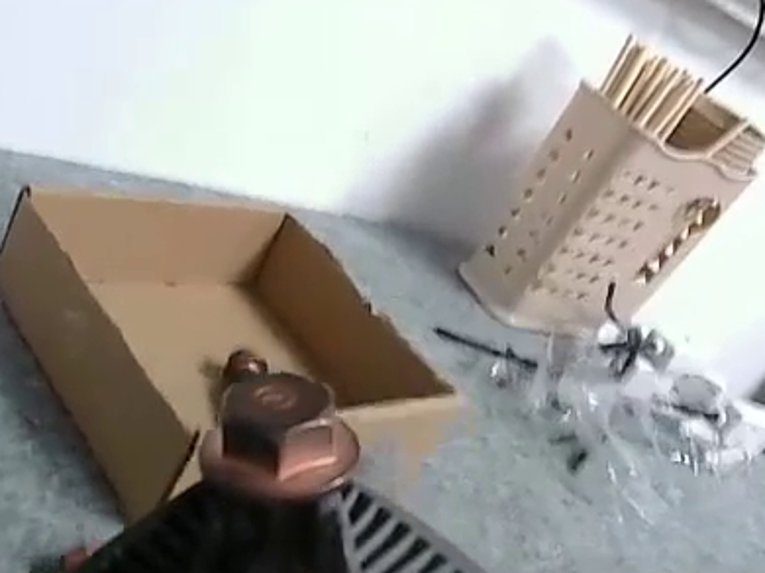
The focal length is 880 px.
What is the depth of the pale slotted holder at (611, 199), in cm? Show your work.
True size ≈ 15.3 cm
Opposite edges: (537, 327), (660, 142)
Size in the image = sqrt((660 - 537)^2 + (327 - 142)^2) = 222 px
Distance from the camera = focal length * true size / size in the image = 880 * 15.3 / 222 = 60.6 cm
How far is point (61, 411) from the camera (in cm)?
34.4
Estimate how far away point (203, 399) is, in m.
0.389
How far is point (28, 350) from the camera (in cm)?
36.3
